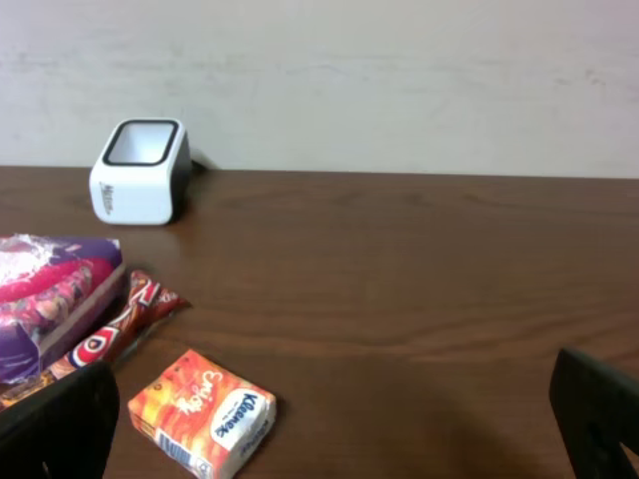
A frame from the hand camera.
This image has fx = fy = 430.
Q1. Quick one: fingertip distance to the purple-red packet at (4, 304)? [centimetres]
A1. Around 26.7 cm.

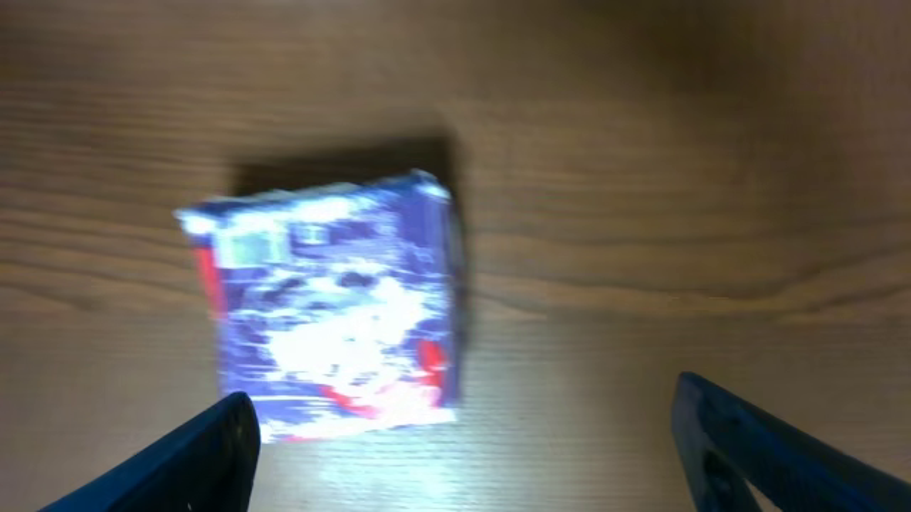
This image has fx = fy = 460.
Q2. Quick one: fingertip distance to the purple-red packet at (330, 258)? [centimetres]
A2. Around 13.8 cm.

